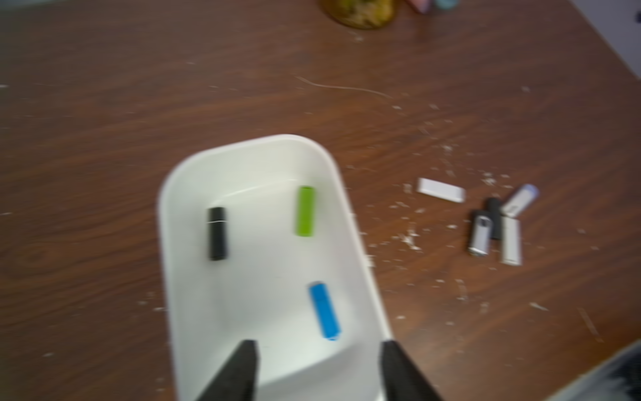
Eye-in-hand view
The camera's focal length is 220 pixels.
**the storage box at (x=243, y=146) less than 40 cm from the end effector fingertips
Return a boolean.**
True

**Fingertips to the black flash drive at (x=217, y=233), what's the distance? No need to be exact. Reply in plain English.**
Roughly 20 cm.

